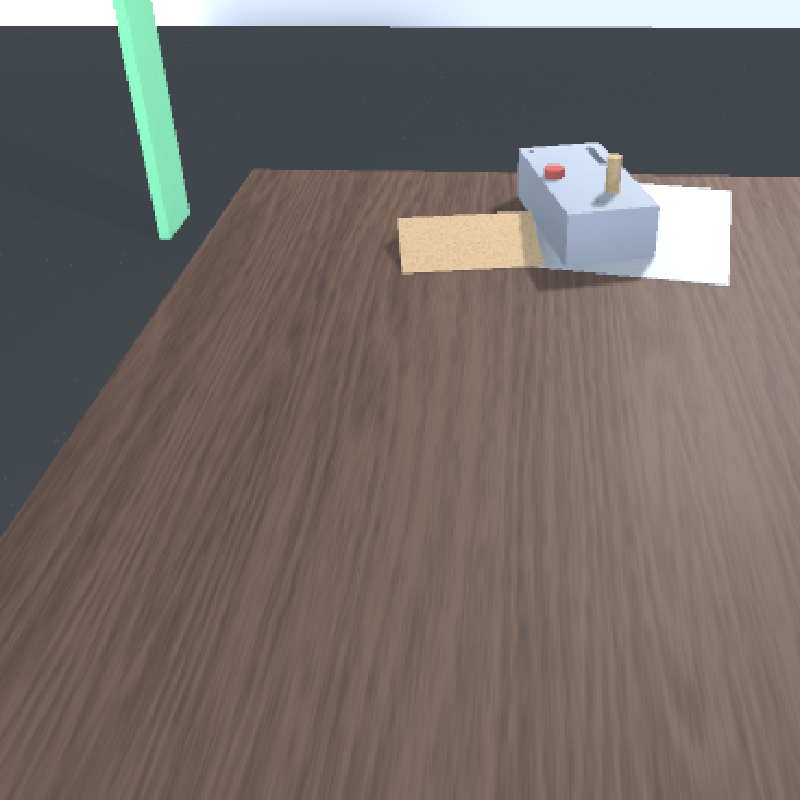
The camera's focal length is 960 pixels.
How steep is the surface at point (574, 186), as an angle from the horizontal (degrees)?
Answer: 1 degree
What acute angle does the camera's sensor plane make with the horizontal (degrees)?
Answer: 56 degrees
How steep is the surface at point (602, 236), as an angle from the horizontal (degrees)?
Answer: 90 degrees
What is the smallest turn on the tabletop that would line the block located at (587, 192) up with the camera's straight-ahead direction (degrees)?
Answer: 7 degrees
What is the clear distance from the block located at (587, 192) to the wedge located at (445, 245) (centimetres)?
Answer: 1.1 centimetres
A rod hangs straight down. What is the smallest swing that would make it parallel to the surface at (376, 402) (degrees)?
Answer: 90 degrees
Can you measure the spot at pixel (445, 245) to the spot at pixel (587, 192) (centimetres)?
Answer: 16.5 centimetres
